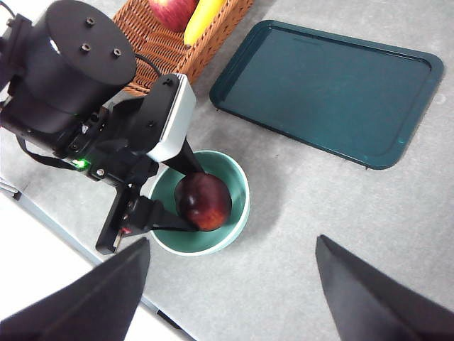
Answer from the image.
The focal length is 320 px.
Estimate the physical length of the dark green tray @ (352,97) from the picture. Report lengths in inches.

10.4 in

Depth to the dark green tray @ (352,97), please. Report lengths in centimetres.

39.6 cm

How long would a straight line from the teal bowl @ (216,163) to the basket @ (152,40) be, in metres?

0.306 m

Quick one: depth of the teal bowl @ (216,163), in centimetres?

36.1 cm

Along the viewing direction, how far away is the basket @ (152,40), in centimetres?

54.7 cm

